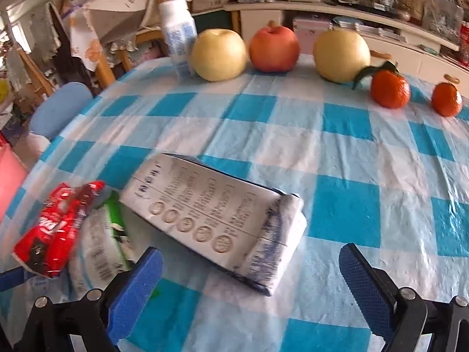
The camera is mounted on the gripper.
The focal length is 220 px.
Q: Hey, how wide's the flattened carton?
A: 54 mm
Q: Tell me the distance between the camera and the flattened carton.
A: 134 mm
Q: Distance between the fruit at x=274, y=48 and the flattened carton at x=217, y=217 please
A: 247 mm
